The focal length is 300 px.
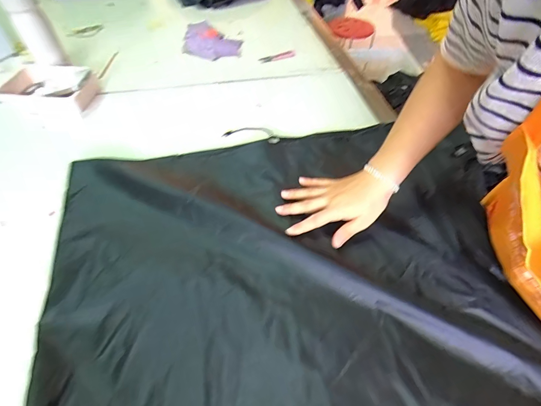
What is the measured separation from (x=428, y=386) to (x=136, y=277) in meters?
0.371

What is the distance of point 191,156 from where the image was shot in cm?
55.4

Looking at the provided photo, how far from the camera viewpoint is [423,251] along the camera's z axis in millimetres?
428

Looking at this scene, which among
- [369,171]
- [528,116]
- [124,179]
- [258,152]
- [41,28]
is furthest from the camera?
[41,28]

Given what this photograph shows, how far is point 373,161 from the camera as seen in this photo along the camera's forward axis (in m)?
0.433

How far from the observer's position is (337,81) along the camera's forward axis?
953 mm

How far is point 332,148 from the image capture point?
57.3 centimetres

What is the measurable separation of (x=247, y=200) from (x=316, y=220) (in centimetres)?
12.1

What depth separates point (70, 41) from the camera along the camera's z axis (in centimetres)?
89.5

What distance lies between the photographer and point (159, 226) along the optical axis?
446mm

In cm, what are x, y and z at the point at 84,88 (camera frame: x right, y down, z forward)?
(-38.4, -23.6, 61.7)

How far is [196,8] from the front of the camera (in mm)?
997

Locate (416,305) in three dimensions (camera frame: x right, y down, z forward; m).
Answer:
(0.186, 0.130, 0.381)

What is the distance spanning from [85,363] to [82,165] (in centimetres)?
31.3

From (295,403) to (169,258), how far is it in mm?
236

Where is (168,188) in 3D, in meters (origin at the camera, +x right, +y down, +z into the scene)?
(-0.163, -0.023, 0.480)

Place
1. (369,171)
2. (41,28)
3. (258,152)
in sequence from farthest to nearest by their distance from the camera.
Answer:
(41,28), (258,152), (369,171)

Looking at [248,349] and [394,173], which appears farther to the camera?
[394,173]

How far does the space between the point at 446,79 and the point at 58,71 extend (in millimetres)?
788

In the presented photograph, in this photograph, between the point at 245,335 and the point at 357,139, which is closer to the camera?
the point at 245,335

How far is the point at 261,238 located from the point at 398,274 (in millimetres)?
195

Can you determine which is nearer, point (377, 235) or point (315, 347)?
point (315, 347)

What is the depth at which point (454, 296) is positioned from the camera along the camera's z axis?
0.389 m
